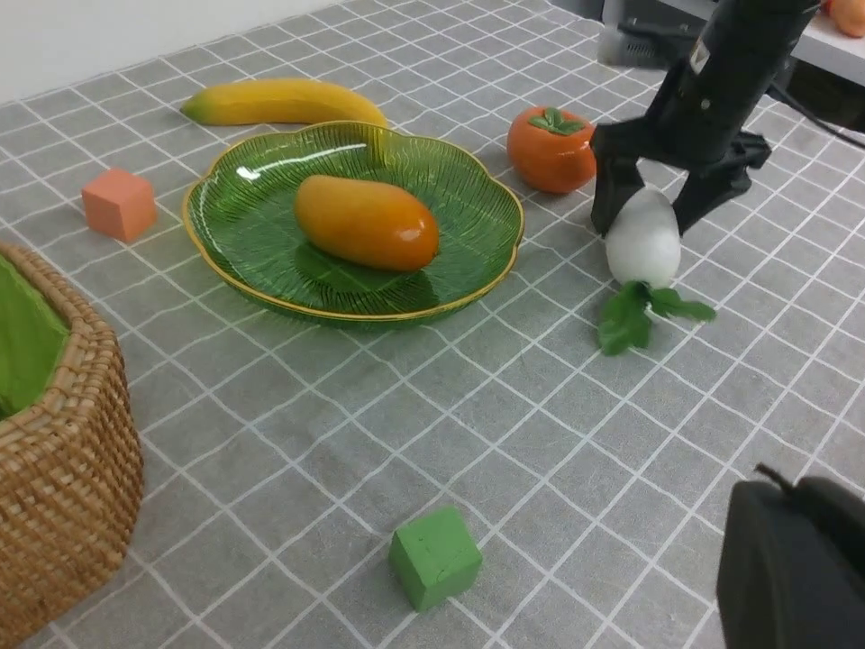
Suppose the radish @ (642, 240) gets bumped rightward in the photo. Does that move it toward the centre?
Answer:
no
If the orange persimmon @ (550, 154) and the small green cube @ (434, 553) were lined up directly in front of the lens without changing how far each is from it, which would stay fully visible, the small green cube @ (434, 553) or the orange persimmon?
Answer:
the small green cube
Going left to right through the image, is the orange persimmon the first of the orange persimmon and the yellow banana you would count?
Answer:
no
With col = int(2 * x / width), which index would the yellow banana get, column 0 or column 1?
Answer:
column 0
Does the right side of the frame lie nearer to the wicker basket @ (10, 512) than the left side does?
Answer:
no
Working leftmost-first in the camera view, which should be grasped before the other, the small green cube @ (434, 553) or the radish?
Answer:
the small green cube
